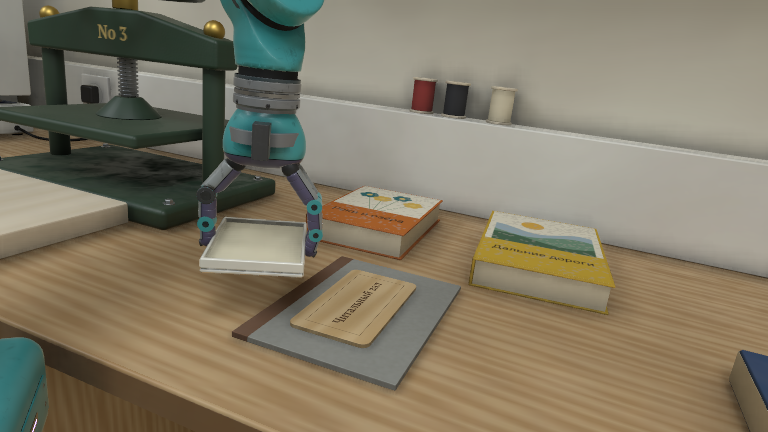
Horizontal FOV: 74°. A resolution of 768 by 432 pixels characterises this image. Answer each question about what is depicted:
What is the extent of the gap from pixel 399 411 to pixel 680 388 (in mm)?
258

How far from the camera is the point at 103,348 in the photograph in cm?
41.9

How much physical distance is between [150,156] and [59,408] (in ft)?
1.528

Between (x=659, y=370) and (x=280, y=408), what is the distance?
1.136 feet

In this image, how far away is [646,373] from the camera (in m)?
0.469

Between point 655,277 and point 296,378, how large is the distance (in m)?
0.540

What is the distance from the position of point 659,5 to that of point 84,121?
0.863 m

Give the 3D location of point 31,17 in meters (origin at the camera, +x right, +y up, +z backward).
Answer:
(-0.890, 0.501, -1.298)

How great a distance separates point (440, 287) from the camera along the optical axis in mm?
589

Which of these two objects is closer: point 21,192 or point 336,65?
point 21,192

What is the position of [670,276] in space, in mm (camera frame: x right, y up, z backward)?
(402, -85, -721)

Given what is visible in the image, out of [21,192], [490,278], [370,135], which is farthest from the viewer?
[370,135]

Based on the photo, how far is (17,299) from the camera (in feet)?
1.572

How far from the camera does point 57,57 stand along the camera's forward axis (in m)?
0.860

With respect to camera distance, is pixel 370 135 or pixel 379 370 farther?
pixel 370 135

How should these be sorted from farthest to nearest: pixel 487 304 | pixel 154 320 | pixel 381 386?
pixel 487 304 > pixel 154 320 > pixel 381 386

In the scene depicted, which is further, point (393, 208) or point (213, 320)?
point (393, 208)

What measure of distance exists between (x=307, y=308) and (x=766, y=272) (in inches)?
26.75

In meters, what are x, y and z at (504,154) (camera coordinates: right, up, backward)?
(0.201, 0.103, -0.858)

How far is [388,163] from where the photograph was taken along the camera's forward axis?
3.099 ft

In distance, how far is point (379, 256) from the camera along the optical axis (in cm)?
67.9

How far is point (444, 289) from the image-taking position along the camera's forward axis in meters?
0.585

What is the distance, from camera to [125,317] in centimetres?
46.8
